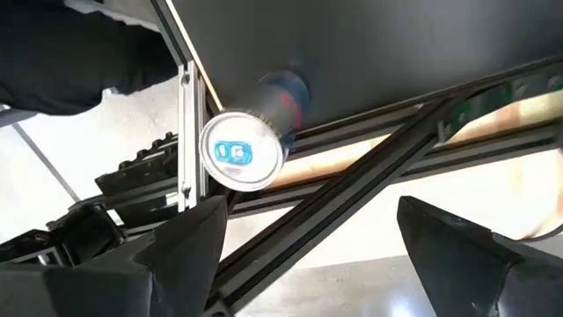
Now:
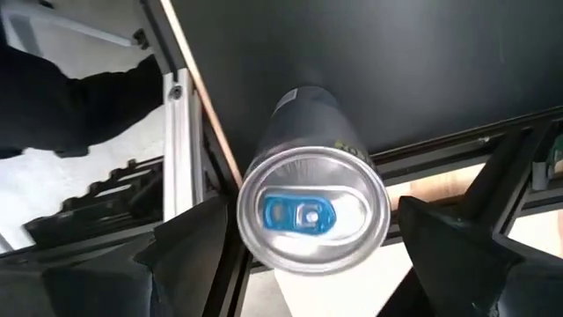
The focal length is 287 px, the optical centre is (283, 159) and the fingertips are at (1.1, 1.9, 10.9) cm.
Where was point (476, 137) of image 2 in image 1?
[413, 105]
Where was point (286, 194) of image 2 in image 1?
[226, 139]
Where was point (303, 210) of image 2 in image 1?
[235, 149]
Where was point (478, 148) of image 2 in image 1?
[415, 113]
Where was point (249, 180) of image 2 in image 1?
[205, 131]
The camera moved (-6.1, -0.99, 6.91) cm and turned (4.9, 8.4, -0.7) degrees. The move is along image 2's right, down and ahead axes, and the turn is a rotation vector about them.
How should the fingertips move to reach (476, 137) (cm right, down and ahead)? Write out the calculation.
Match in image 1: (413, 105)
Lens distortion: small
Corrected for the turn = (413, 105) rotated by (-4.9, -8.4, 0.7) degrees = (364, 133)
Shift in x = 364 - 476 = -112 px
Pixels from centre = 364 - 283 = 81 px
Depth = (focal length * move right - pixels from centre * move ahead) / shift = (287 * (-6.1) - 81 * 6.91) / (-112) = (-1750.7 - 559.71) / (-112) = -2310.41 / (-112) = 20.6 cm
Right of the camera ≈ 14.1 cm
Down from the camera ≈ -1.6 cm
Offset = (right, down, depth) - fingertips = (14.1, -1.6, 20.6) - (1.1, 1.9, 10.9) = (13.0, -3.5, 9.7) cm
Would the fingertips close on that exact spot? no
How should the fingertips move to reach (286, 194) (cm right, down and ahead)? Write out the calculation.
Match in image 1: (226, 139)
Lens distortion: small
Corrected for the turn = (226, 139) rotated by (-4.9, -8.4, 0.7) degrees = (181, 162)
Shift in x = 181 - 286 = -105 px
Pixels from centre = 181 - 283 = -102 px
Depth = (focal length * move right - pixels from centre * move ahead) / shift = (287 * (-6.1) - (-102) * 6.91) / (-105) = (-1750.7 - (-704.82)) / (-105) = -1045.88 / (-105) = 10.0 cm
Right of the camera = (x - centre x) * depth / focal length = (286 - 283) * 10.0 / 287 = 0.1 cm
Down from the camera = (y - centre y) * depth / focal length = (194 - 159) * 10.0 / 287 = 1.2 cm
Offset = (right, down, depth) - fingertips = (0.1, 1.2, 10.0) - (1.1, 1.9, 10.9) = (-1.0, -0.7, -0.9) cm
Would the fingertips close on that exact spot? yes
